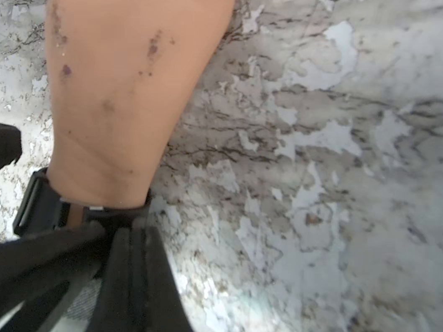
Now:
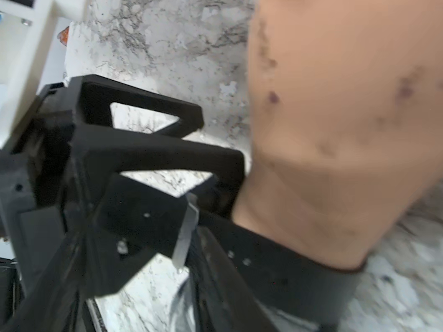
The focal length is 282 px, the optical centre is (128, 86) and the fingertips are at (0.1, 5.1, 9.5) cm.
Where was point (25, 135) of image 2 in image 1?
out of view
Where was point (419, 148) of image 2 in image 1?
[164, 92]
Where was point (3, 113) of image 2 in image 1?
out of view
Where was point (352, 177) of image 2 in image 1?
[127, 124]
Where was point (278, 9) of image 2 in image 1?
out of view
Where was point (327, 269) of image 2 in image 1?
[122, 212]
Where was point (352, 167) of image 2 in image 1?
[125, 115]
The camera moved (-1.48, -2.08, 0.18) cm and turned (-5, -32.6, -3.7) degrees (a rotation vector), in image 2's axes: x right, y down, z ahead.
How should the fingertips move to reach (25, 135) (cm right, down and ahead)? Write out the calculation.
Same point in image 1: out of view, so can't triangulate
Estimated depth ≈ 12.4 cm
Right of the camera ≈ -4.6 cm
Down from the camera ≈ 2.0 cm
From the fingertips = (right, down, depth) − fingertips = (-4.6, 2.0, 12.4) − (0.1, 5.1, 9.5) = (-4.7, -3.1, 2.9) cm
Is that point where the fingertips would close? no
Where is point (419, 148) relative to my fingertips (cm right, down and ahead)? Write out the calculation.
Same point in image 1: (164, 92)
Lens distortion: small
Corrected for the turn = (164, 92) rotated by (5, 32.6, 3.7) degrees = (364, 74)
Parallax in y = 74 − 148 = -74 px
Pixels from centre = 74 − 86 = -12 px
Depth = (focal length × move down − pixels from centre × move ahead) / parallax = (282 × (-2.08) − (-12) × 0.18) / (-74) = (-586.56 − (-2.16)) / (-74) = -584.4 / (-74) = 7.9 cm
Right of the camera = (x − centre x) × depth / focal length = (419 − 128) × 7.9 / 282 = 8.2 cm
Down from the camera = (y − centre y) × depth / focal length = (148 − 86) × 7.9 / 282 = 1.7 cm
From the fingertips = (right, down, depth) − fingertips = (8.2, 1.7, 7.9) − (0.1, 5.1, 9.5) = (8.1, -3.4, -1.6) cm
Is that point where the fingertips would close? no
